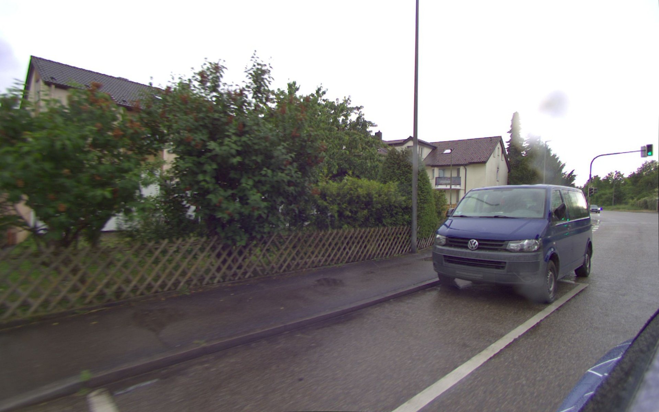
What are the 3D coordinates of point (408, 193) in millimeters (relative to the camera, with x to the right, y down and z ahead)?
(2503, -242, 10241)

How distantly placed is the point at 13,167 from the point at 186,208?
2.63 m

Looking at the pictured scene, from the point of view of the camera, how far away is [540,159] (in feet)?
142

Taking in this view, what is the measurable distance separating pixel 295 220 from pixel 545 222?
485cm

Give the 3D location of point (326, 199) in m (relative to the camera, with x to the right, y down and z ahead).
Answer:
(0.03, -0.05, 8.40)

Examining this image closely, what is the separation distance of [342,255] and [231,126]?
3.67 m

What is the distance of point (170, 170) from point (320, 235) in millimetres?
3236

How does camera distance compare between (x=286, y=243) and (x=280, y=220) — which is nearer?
(x=280, y=220)

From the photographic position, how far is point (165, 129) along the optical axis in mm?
5523

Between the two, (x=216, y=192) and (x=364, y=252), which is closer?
(x=216, y=192)

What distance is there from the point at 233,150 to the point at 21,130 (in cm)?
269

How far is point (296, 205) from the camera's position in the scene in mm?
7696

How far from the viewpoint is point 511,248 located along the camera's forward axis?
17.2ft

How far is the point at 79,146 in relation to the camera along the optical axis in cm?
453

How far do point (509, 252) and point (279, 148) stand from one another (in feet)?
14.5

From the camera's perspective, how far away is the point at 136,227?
588 cm

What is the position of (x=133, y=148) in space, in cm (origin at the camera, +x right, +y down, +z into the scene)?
(-302, -82, 537)

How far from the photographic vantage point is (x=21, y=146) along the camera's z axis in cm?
407

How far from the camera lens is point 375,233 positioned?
9.14 meters

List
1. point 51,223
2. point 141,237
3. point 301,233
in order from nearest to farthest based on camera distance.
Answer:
point 51,223 < point 141,237 < point 301,233

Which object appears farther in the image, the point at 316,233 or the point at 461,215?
the point at 316,233

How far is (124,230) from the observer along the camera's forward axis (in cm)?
586

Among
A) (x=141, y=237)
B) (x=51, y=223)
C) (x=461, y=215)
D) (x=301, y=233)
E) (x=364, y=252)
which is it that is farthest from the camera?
(x=364, y=252)
